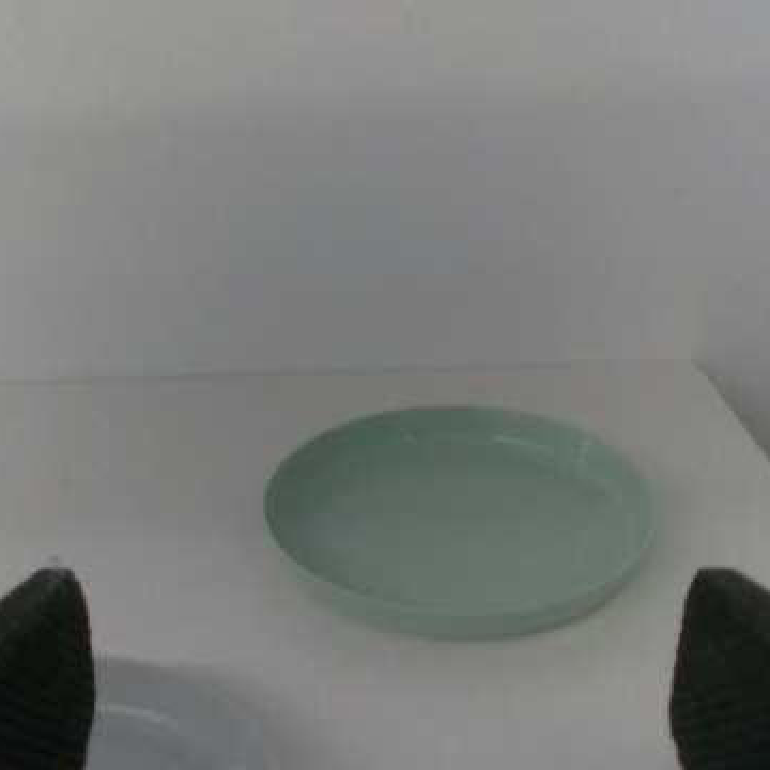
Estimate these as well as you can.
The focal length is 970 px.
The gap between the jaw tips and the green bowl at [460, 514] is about 15 inches.
